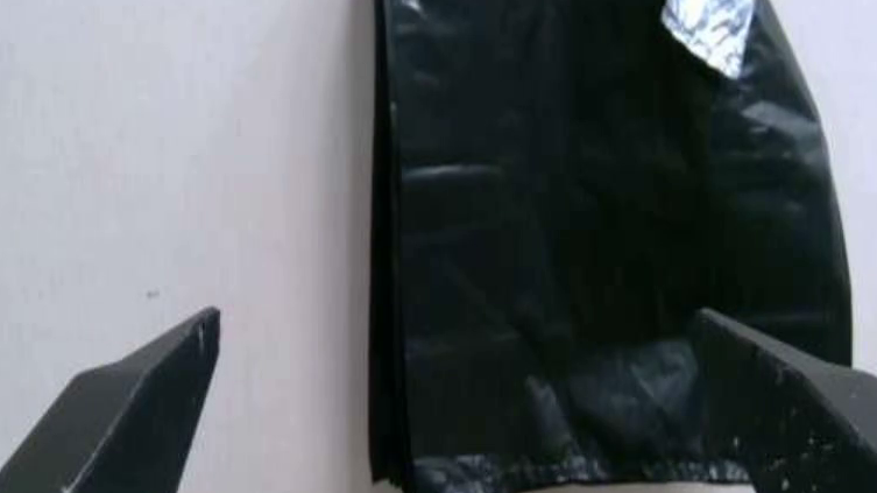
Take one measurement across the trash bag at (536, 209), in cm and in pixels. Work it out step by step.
True size ~ 31.0 cm
Edge pixels: (373, 209), (837, 209)
Apparent size = 837 - 373 = 464 px
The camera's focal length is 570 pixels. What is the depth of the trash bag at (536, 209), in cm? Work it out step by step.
Depth = focal length * true size / apparent size = 570 * 31.0 / 464 = 38.1 cm
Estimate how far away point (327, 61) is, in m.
0.388
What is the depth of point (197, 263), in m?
0.392
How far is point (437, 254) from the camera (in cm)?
35.9
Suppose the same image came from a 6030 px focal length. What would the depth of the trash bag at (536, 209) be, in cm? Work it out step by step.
Depth = focal length * true size / apparent size = 6030 * 31.0 / 464 = 402.9 cm
